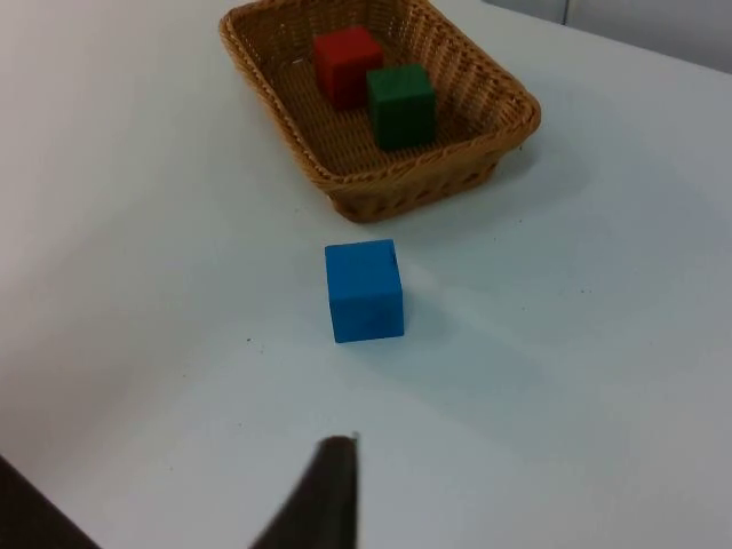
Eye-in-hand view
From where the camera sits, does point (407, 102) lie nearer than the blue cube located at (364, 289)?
no
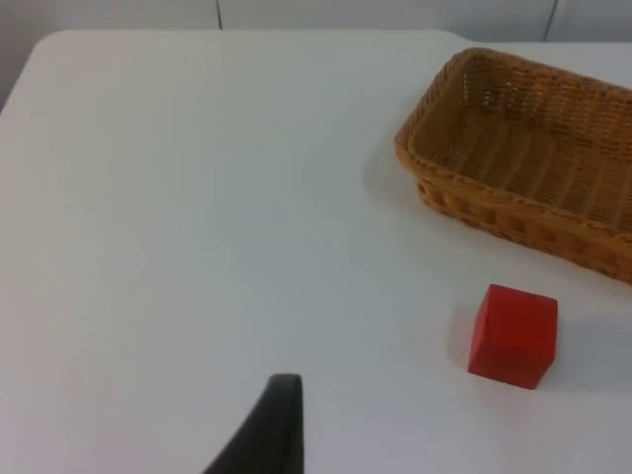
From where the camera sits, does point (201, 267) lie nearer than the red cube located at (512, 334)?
no
